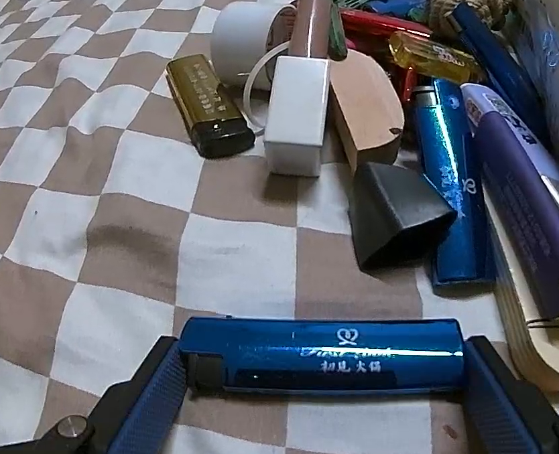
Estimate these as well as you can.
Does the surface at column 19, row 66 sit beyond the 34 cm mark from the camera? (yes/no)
No.
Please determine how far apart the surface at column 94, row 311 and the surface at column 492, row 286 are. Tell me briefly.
They're about 13.5 cm apart.
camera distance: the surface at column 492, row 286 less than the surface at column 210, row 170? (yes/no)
Yes.
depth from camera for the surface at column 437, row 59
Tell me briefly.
Roughly 16.3 cm.
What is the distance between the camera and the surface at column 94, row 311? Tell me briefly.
I'd estimate 12.7 cm.
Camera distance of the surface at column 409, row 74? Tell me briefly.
Estimated at 17.3 cm.
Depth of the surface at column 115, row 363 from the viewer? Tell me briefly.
It's roughly 11.6 cm from the lens.
